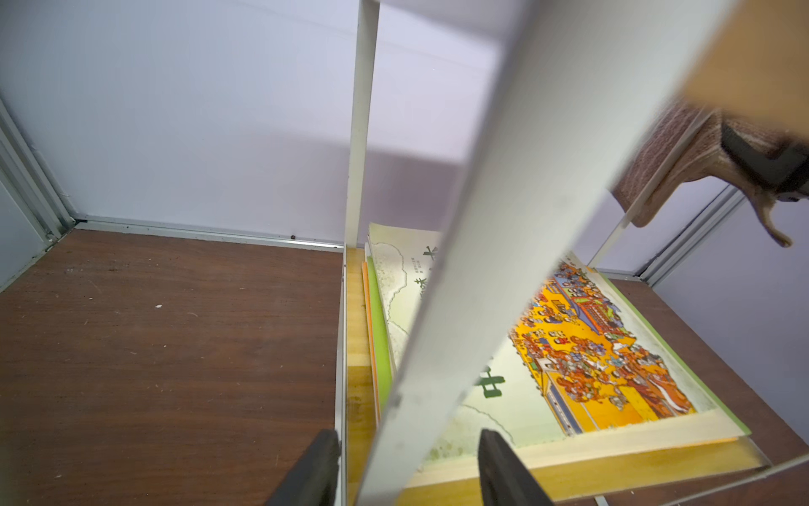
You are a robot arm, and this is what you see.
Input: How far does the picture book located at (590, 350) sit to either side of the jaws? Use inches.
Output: 5.5 to the right
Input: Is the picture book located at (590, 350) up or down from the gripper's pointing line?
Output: down
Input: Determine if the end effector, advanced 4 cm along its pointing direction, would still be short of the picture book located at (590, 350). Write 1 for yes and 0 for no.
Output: 1
